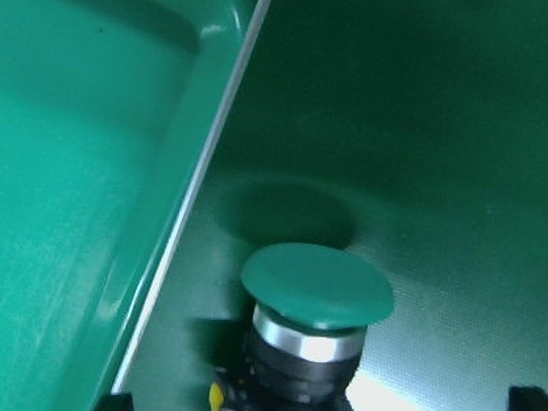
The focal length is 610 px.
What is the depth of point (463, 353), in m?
0.180
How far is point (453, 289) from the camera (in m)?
0.176
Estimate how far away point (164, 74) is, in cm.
22.2
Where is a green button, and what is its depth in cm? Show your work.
Pixel: (326, 289)
Opposite edges: (244, 268), (392, 305)
Size in pixels = √((392 − 244)² + (305 − 268)²) = 153 px
Actual size ≈ 3.9 cm
Distance = focal length × actual size ÷ size in pixels = 610 × 3.9 ÷ 153 = 15.5 cm
